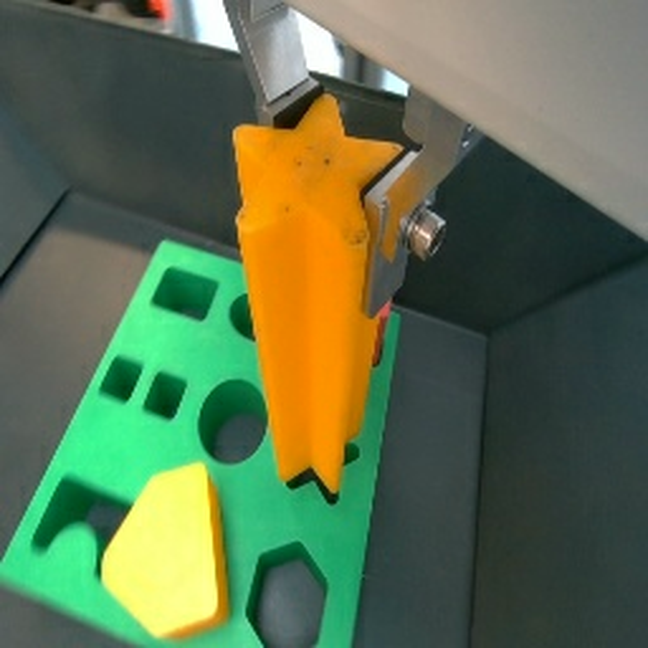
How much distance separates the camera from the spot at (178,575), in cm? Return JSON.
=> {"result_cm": 21.0}
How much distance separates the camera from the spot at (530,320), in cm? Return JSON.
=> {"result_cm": 36.5}
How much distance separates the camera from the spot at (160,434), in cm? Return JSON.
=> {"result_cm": 29.5}
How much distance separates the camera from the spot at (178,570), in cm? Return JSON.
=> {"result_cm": 21.1}
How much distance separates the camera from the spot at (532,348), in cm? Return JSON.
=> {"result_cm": 35.1}
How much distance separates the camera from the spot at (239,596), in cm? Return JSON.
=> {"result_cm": 25.1}
